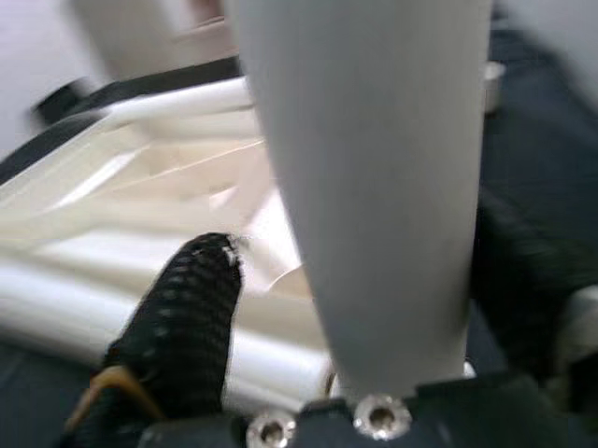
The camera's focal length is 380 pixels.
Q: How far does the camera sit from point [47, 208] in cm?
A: 35.5 centimeters
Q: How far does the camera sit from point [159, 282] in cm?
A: 8.1 centimeters
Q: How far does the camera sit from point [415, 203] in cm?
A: 6.6 centimeters
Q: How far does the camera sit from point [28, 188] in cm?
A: 36.2 centimeters
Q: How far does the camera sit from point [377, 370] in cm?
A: 9.0 centimeters
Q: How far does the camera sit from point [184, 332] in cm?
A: 7.2 centimeters
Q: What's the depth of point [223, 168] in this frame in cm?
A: 35.8 centimeters
